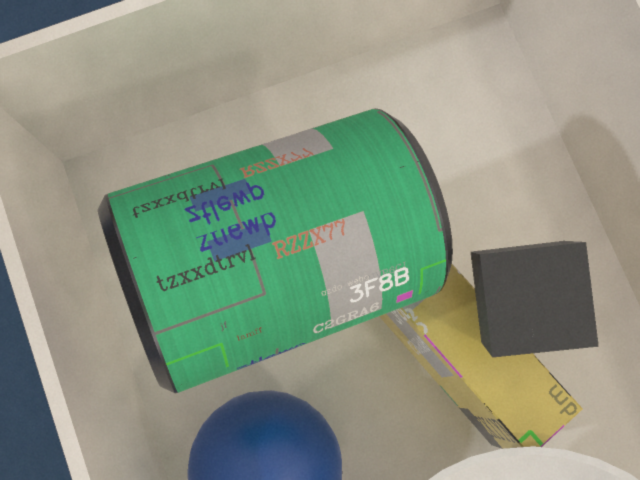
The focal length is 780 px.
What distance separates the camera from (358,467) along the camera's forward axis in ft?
1.243

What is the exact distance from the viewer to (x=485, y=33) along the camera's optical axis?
42.2 centimetres

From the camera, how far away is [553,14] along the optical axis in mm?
369

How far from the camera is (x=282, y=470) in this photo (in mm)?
309

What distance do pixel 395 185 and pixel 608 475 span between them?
14.2 centimetres

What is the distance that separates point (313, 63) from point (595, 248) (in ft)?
0.570

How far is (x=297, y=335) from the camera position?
266 millimetres

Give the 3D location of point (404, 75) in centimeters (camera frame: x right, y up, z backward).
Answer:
(4.5, 8.8, -41.7)

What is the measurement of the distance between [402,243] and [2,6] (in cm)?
29.3

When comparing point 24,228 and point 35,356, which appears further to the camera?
point 24,228

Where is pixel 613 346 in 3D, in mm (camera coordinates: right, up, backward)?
(146, -53, -390)

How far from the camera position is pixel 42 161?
0.366 m

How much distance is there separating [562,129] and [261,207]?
0.217 meters

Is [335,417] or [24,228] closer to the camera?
[24,228]

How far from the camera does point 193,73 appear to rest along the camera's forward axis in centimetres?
36.7

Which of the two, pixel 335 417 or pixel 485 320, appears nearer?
pixel 485 320

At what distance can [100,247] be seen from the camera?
40.0 centimetres
